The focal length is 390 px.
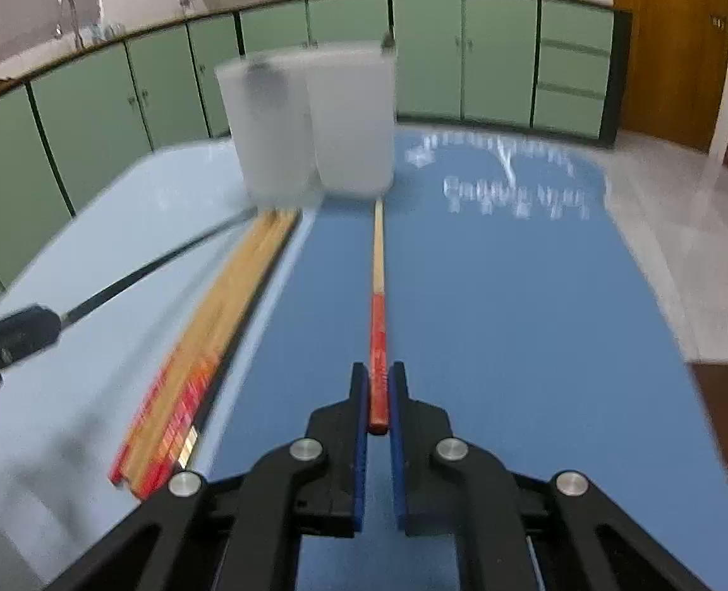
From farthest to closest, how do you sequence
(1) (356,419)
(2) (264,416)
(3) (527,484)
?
(2) (264,416) > (1) (356,419) > (3) (527,484)

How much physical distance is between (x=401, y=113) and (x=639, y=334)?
2.020 meters

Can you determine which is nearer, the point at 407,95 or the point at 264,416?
the point at 264,416

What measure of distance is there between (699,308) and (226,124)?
7.872 ft

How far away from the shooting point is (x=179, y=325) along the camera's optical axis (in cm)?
22.9

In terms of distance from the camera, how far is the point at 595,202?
0.989ft

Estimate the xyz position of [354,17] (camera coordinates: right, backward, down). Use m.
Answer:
(-0.063, -1.626, -1.433)

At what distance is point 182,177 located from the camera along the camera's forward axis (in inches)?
15.85

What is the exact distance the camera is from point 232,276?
25.4 centimetres

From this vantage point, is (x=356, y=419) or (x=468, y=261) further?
(x=468, y=261)

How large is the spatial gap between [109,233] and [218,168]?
14.6 centimetres

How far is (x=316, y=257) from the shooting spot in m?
0.268

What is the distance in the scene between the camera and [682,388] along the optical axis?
0.160 meters

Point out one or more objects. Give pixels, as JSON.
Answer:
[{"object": "wood-and-red chopstick", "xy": [378, 271]}]

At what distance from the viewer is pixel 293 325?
0.223m

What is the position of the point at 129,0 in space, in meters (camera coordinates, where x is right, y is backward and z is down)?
(-1.434, -1.481, -1.742)

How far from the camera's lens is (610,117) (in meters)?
1.514

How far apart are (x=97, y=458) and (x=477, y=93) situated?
2.044m
